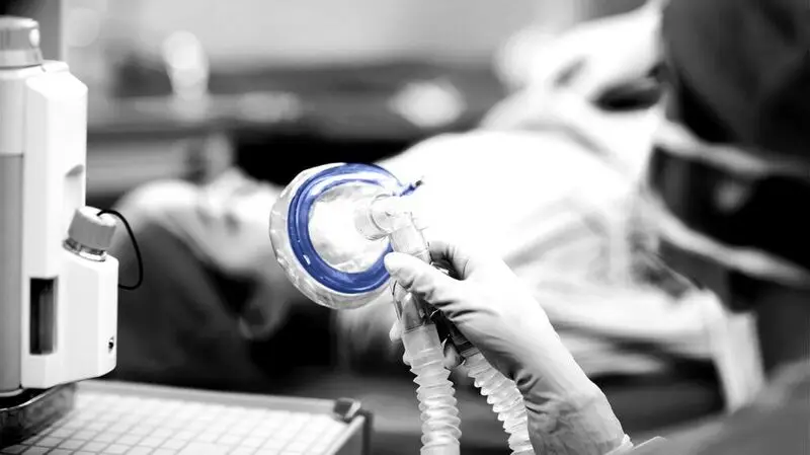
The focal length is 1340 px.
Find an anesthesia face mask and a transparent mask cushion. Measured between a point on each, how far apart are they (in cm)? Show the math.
Anesthesia face mask: pixel (337, 232), depth ≈ 106.0 cm
Transparent mask cushion: pixel (309, 241), depth ≈ 104.1 cm
Difference across the image ≈ 2.2 cm
Depth difference = 106.0 - 104.1 = 1.9 cm
Total distance = √(difference across the image² + depth difference²) = √(2.2² + 1.9²) = 2.9 cm
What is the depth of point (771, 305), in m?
1.363
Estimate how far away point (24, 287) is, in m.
0.989
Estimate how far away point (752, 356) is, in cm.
140.5
